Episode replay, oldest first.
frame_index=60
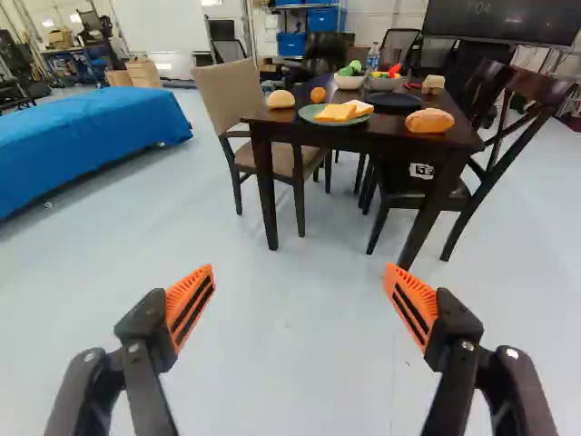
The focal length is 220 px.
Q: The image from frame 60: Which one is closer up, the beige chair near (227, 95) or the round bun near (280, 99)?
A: The round bun
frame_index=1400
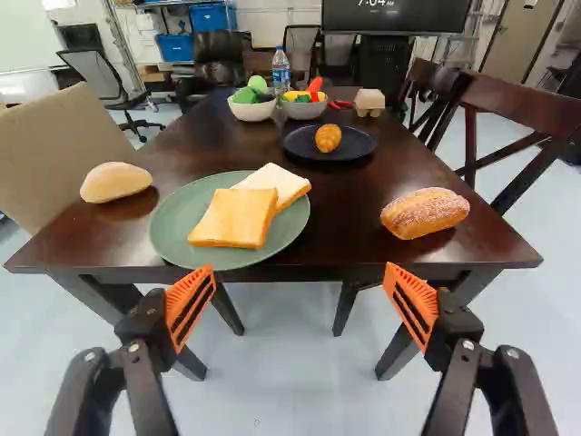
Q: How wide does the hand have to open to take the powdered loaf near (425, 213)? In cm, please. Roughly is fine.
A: 7 cm
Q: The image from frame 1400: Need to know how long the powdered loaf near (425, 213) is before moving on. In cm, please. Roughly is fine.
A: 13 cm
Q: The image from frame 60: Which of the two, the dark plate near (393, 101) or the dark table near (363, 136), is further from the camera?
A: The dark plate
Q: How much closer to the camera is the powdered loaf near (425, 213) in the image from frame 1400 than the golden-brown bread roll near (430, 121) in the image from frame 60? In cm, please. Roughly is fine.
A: 32 cm
